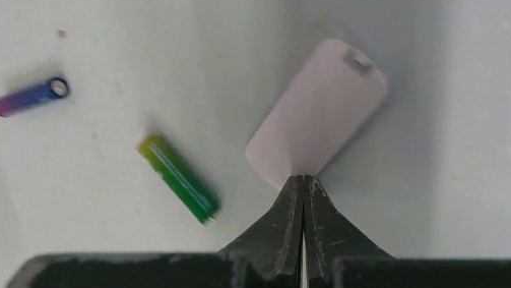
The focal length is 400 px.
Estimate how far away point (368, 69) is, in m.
0.13
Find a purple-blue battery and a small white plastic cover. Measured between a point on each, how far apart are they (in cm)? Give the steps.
Purple-blue battery: pixel (55, 89), depth: about 17.7 cm
Small white plastic cover: pixel (339, 88), depth: about 13.7 cm
Difference across the image: about 12.4 cm
Depth difference = 17.7 - 13.7 = 4.0 cm
Straight-line distance = sqrt(difference across the image^2 + depth difference^2) = sqrt(12.4^2 + 4.0^2) = 13.0 cm
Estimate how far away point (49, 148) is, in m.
0.20
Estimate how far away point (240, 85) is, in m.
0.15
